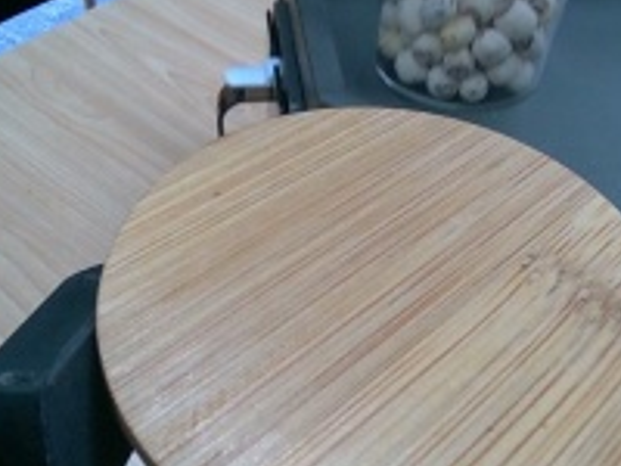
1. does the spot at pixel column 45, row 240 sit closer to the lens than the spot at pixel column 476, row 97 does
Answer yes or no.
No
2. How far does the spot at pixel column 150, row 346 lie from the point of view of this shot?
About 2.4 in
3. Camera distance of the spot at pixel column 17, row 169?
About 15.5 in
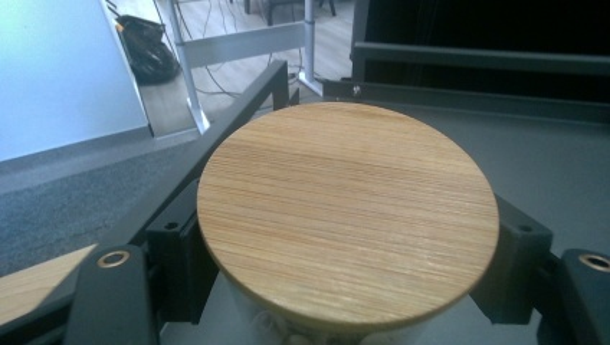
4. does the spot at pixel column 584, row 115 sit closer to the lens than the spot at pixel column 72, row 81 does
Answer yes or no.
Yes
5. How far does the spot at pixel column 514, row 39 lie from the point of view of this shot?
About 42.5 in
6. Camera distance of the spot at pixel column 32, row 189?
About 51.3 in
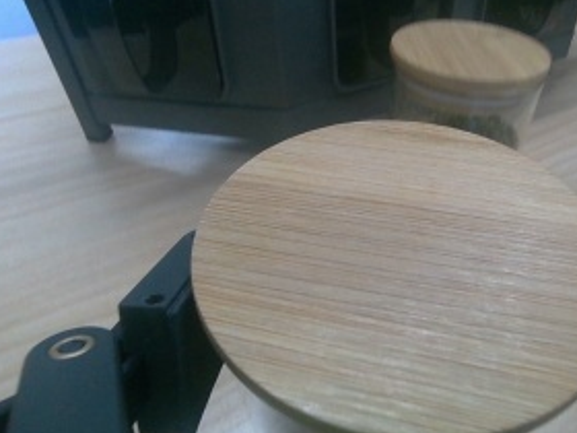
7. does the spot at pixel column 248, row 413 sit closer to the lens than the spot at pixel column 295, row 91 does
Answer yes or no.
Yes
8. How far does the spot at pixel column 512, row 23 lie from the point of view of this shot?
About 10.7 in
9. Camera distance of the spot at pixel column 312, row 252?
About 2.6 in
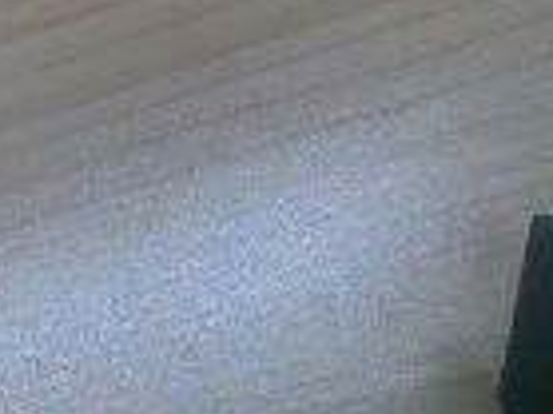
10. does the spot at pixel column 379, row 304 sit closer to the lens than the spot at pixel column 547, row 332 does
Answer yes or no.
No
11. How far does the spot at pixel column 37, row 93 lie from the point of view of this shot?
About 4.6 in
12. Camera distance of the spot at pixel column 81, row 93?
About 4.6 in
